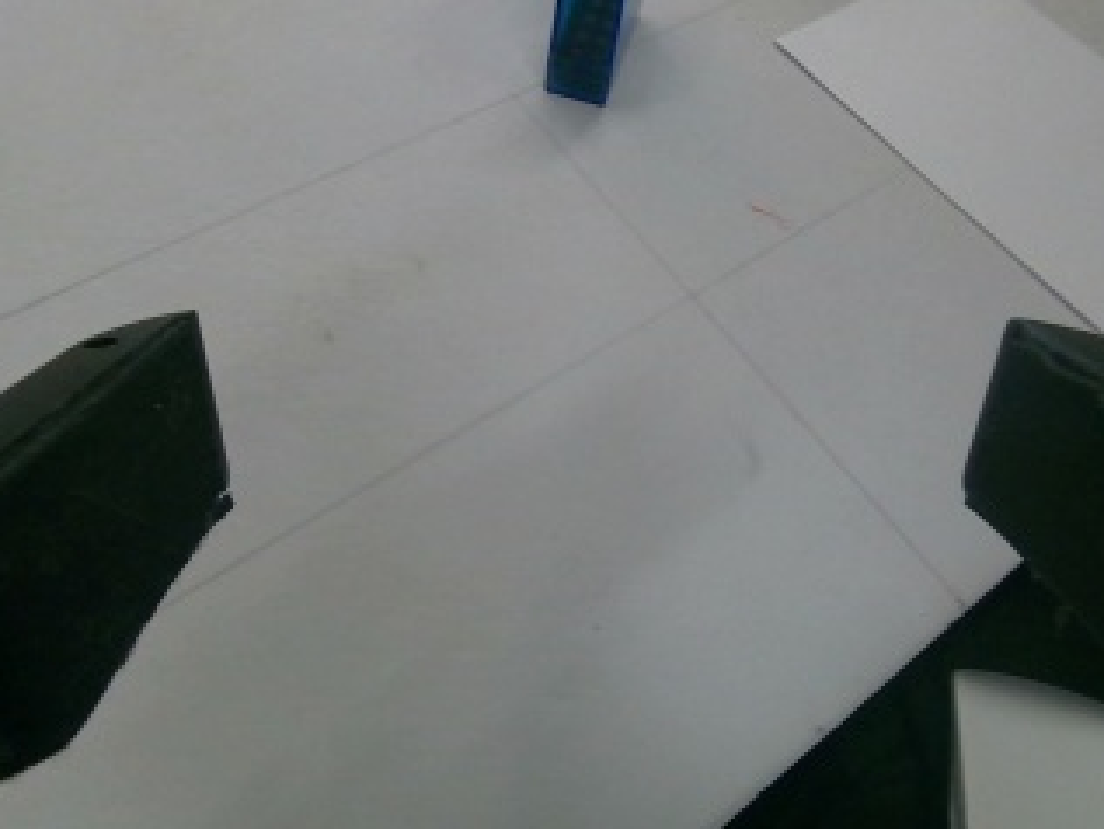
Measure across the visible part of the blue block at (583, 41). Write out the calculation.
Actual span ≈ 2.2 cm
Endpoints: (551, 33), (622, 51)
Span in pixels = √((622 - 551)² + (51 - 33)²) = 73 px
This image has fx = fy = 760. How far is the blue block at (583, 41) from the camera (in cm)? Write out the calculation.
Depth = focal length × actual span / span in pixels = 760 × 2.2 / 73 = 22.9 cm
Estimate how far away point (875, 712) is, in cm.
17.6
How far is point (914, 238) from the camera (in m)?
0.234
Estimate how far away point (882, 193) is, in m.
0.241
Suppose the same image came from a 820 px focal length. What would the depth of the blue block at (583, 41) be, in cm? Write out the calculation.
Depth = focal length × actual span / span in pixels = 820 × 2.2 / 73 = 24.7 cm
